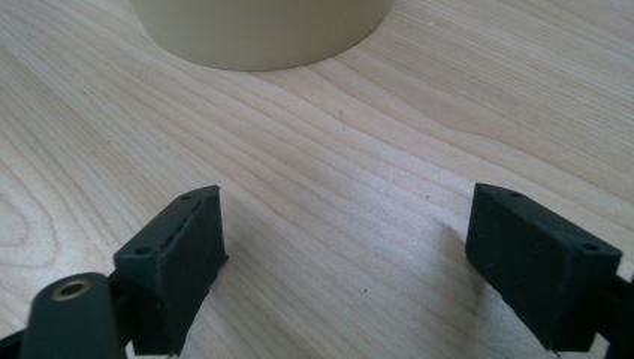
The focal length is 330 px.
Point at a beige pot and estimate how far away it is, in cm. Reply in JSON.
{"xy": [260, 29], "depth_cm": 12.4}
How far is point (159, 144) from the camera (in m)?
0.12
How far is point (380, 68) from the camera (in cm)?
14.2
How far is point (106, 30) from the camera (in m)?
0.16
